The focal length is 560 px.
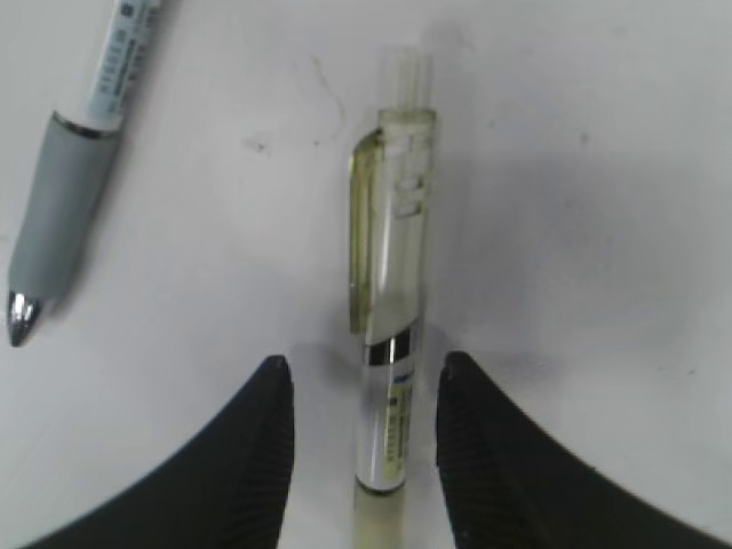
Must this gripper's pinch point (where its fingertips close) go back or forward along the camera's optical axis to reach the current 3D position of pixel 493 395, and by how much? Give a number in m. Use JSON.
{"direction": "back", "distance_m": 0.024}

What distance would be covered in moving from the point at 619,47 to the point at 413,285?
5.8cm

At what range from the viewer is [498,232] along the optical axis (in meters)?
0.115

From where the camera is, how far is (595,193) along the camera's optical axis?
0.111 metres

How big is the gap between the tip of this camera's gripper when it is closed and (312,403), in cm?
2.0

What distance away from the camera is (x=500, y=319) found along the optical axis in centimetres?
12.2

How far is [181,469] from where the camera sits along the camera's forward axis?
7.7 centimetres

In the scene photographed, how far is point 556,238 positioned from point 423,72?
4.3 cm

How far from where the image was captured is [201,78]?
0.110 metres

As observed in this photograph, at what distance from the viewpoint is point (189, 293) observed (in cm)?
12.6

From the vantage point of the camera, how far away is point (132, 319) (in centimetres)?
13.0

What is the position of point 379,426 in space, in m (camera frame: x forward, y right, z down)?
(0.121, 0.002, 0.038)

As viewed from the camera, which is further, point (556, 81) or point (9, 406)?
point (9, 406)

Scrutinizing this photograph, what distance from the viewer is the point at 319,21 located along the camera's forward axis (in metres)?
0.104

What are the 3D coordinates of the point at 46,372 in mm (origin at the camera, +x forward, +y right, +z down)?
(138, -78, 29)

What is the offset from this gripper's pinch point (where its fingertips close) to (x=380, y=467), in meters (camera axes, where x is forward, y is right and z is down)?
(0.004, 0.004, 0.022)

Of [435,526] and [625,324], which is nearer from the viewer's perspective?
[625,324]

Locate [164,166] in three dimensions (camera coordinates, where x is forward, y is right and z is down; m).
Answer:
(0.116, -0.042, -0.018)

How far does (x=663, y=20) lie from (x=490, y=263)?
0.054 meters

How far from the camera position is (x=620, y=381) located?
0.408 feet

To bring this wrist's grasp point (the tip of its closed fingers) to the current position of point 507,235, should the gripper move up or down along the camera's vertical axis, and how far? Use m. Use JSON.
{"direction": "up", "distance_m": 0.029}

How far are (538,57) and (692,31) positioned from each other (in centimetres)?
2.6

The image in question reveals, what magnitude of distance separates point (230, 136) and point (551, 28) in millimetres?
64

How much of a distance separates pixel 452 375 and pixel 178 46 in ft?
0.267
